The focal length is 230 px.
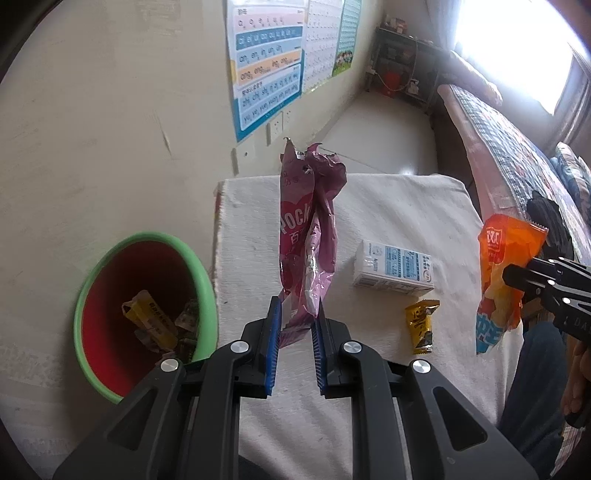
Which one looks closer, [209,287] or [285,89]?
[209,287]

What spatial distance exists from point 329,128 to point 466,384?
138.0 cm

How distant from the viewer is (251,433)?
0.625 feet

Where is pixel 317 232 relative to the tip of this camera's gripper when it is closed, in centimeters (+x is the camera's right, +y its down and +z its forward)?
(1.4, -4.5, 1.0)

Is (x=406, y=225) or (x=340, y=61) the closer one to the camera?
(x=406, y=225)

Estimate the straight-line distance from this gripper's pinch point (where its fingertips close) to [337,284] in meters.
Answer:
0.173

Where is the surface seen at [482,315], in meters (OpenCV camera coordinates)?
(0.175, 0.063, 0.153)

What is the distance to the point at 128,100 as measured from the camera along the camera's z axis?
20.2 cm

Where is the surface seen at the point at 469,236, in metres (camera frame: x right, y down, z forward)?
(0.345, -0.025, 0.356)

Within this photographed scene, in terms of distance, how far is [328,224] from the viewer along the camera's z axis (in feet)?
0.471

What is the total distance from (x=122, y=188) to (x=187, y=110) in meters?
0.181

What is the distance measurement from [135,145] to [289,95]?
0.565 metres

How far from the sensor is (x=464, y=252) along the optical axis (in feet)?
1.103

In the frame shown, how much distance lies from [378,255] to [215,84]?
43.2 centimetres

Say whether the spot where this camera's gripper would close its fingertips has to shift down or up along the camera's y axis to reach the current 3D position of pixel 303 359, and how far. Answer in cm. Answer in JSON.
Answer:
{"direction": "down", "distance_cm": 9.4}

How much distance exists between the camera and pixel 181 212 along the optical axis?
446 millimetres

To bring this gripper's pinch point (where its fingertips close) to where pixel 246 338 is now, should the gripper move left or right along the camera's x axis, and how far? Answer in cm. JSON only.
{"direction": "left", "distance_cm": 2.0}

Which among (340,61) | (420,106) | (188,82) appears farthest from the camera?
(420,106)

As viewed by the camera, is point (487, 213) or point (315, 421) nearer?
point (315, 421)

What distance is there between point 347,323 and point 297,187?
0.640 feet

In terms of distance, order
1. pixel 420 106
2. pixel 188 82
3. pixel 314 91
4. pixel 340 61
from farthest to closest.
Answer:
pixel 420 106
pixel 340 61
pixel 314 91
pixel 188 82

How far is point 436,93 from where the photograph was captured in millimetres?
1436

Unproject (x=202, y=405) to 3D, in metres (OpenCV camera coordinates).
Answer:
(-0.027, 0.044, 0.049)

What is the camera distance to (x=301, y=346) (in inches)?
9.93

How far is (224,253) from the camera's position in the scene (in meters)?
0.303

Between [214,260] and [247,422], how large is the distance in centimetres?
21.4

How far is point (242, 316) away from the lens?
0.263 metres
